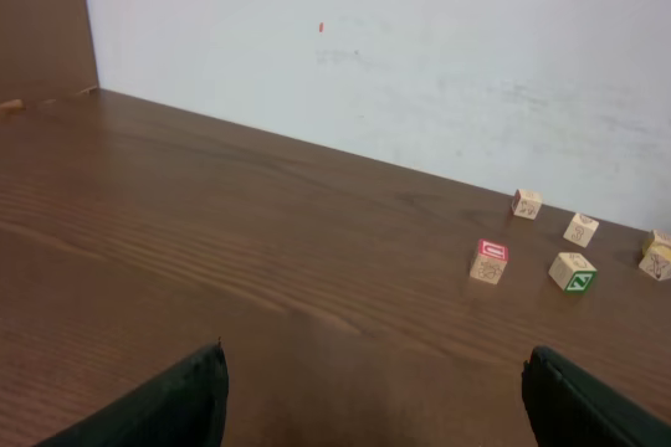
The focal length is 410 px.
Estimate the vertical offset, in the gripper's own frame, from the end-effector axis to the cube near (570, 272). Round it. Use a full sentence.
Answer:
The up/down offset of the cube near (570, 272) from the tool axis, in the end effector's frame, is 16 cm down.
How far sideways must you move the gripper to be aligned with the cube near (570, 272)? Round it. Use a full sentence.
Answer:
With respect to the gripper tips, the lateral displacement of the cube near (570, 272) is 20 cm right.
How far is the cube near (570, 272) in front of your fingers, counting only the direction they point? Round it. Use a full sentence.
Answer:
The along-axis distance from the fingertips to the cube near (570, 272) works out to 28 cm.
